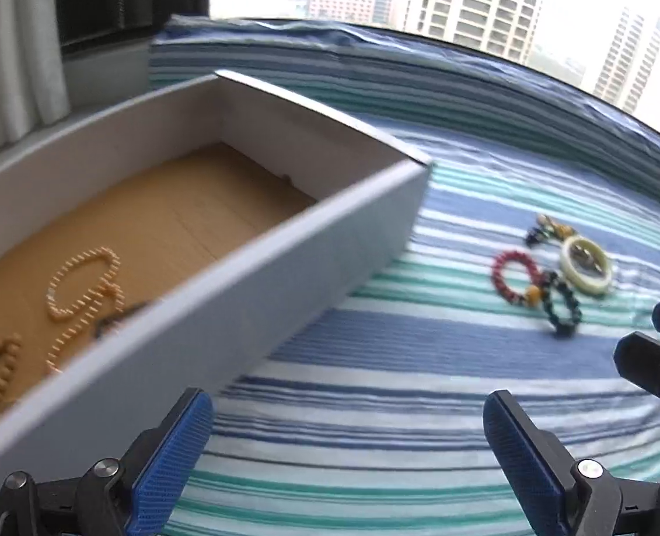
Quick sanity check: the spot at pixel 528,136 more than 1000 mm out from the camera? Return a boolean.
False
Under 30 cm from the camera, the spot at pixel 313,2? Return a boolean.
False
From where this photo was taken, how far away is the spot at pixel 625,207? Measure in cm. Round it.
Approximately 43 cm.
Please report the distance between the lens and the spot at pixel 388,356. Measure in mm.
It's roughly 246 mm from the lens.
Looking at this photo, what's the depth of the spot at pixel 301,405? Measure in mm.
The depth is 217 mm.
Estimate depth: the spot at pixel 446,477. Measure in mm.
Estimated at 189 mm.
